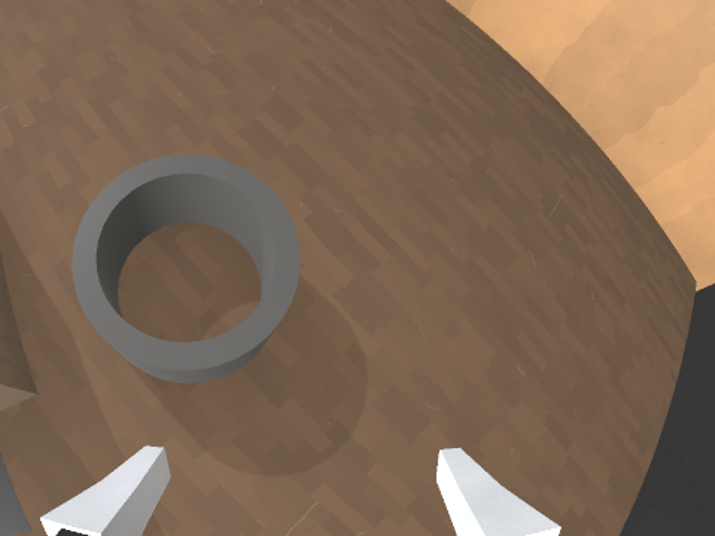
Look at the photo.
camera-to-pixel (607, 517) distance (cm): 23.4
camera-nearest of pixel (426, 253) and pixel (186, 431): pixel (186, 431)
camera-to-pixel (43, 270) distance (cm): 17.5
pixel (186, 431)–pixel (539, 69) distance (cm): 46.4
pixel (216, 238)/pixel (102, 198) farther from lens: pixel (216, 238)
